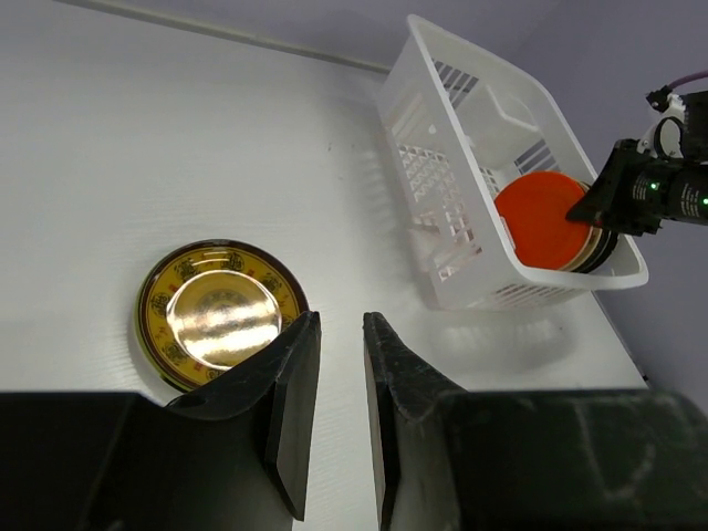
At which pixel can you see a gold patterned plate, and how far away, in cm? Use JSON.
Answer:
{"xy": [220, 314], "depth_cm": 38.8}

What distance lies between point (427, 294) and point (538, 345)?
197 millimetres

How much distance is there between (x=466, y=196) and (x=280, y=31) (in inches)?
16.66

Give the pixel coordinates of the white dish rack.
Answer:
(443, 66)

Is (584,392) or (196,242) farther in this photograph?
(196,242)

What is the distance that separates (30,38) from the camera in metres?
0.443

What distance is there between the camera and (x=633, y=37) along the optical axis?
727 millimetres

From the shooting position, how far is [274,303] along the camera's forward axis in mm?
418

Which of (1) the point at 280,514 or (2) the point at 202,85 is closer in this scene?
(1) the point at 280,514

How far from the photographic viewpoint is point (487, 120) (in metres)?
0.696

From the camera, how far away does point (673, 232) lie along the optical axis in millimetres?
716

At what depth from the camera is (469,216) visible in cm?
47.0

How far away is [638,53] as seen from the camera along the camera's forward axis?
72.3cm

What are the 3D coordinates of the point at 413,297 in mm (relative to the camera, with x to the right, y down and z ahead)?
(69, 31, 536)

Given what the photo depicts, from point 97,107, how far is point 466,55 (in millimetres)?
513

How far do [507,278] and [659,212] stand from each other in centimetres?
16.4

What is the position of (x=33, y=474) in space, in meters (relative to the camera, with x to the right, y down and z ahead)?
(-0.023, 0.014, 0.030)

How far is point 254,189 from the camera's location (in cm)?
49.3

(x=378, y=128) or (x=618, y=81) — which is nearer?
(x=378, y=128)
